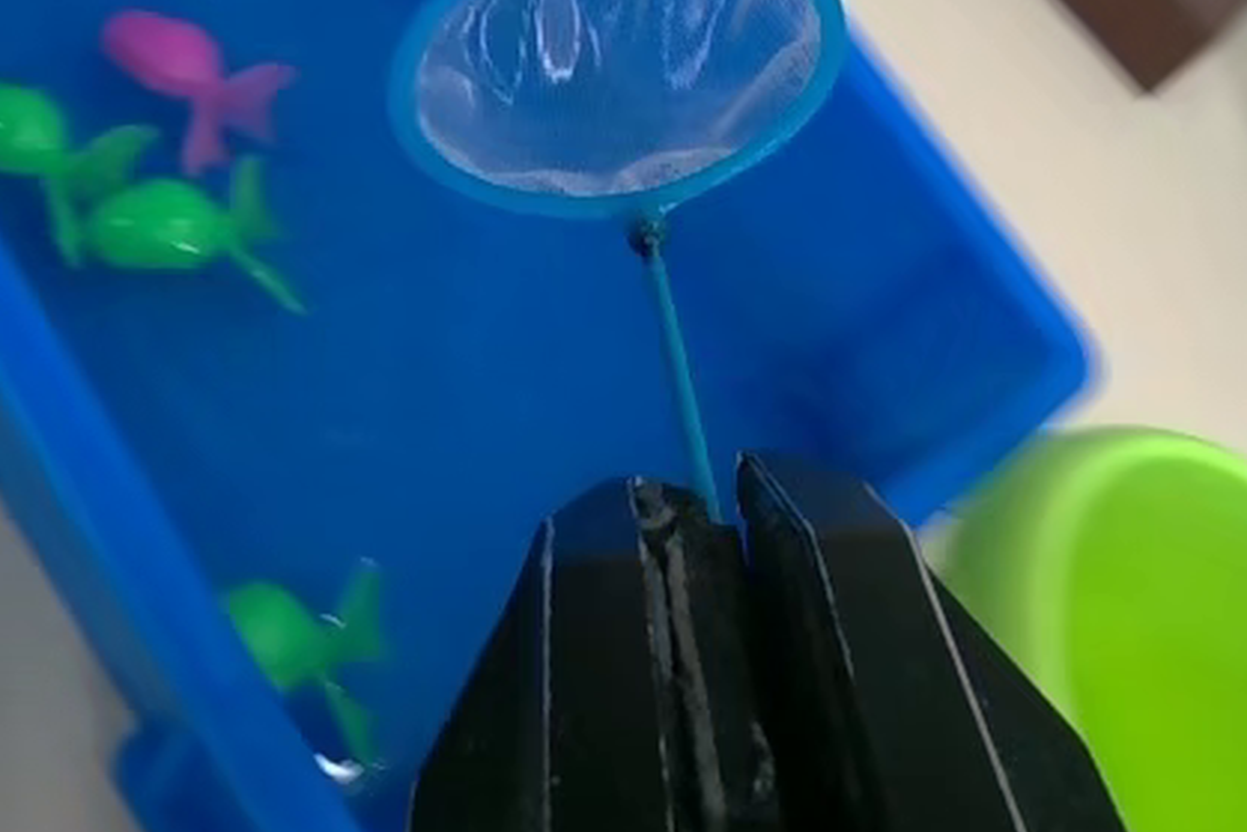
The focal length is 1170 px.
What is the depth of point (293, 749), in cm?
14.8
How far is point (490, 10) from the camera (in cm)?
19.6
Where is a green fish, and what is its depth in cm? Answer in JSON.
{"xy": [165, 225], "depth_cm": 21.6}
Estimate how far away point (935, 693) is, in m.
0.06
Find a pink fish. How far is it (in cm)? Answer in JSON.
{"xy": [171, 55], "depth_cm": 23.3}
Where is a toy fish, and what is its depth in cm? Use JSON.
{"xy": [4, 126], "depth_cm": 21.1}
